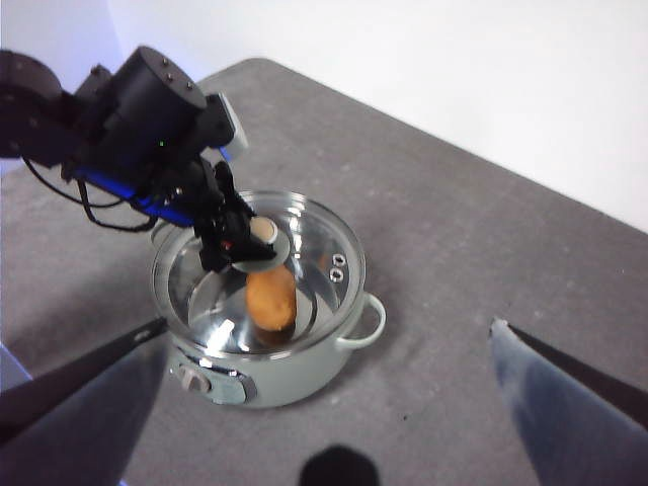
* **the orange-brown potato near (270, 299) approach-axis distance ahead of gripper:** 356mm
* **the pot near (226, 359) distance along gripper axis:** 259mm
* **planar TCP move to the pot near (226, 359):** left: 102mm and down: 197mm
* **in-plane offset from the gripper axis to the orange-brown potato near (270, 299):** left: 70mm and down: 183mm
